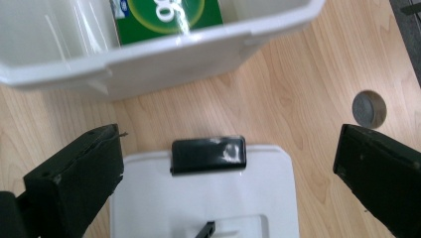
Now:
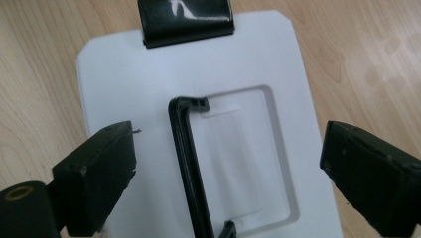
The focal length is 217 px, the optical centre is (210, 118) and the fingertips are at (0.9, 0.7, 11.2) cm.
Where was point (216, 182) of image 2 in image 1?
out of view
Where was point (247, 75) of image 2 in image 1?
[250, 205]
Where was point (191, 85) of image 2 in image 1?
[203, 209]
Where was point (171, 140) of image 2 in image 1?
out of view
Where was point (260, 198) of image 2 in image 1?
out of view
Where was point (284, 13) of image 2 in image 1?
[285, 148]
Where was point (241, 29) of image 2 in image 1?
[251, 166]
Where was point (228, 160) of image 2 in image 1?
out of view
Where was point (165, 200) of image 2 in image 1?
out of view
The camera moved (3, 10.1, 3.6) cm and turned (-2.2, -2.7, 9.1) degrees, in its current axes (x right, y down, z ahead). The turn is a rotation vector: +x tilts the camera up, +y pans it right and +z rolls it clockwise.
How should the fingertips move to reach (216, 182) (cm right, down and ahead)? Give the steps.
Match in image 1: out of view, so can't triangulate
Estimated depth ≈ 16.5 cm
Right of the camera = (x - centre x) * depth / focal length = (216 - 210) * 16.5 / 217 = 0.5 cm
Down from the camera = (y - centre y) * depth / focal length = (182 - 118) * 16.5 / 217 = 4.9 cm
From the fingertips = (right, down, depth) - fingertips = (0.5, 4.9, 16.5) - (0.9, 0.7, 11.2) = (-0.4, 4.2, 5.3) cm
Between the fingers? no
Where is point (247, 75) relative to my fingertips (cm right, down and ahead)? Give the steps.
Match in image 1: (250, 205)
Lens distortion: small
Without the rotation = (250, 205) rotated by (2.2, 2.7, -9.1) degrees = (273, 188)
Shift in y = 188 - 75 = 113 px
Pixels from centre = 188 - 118 = 70 px
Depth = (focal length * move down - pixels from centre * move ahead) / shift = (217 * 10.1 - 70 * 3.6) / 113 = (2191.7 - 252) / 113 = 1939.7 / 113 = 17.2 cm
Right of the camera = (x - centre x) * depth / focal length = (247 - 210) * 17.2 / 217 = 2.9 cm
Down from the camera = (y - centre y) * depth / focal length = (75 - 118) * 17.2 / 217 = -3.4 cm
From the fingertips = (right, down, depth) - fingertips = (2.9, -3.4, 17.2) - (0.9, 0.7, 11.2) = (2.0, -4.1, 6.0) cm
Between the fingers? no
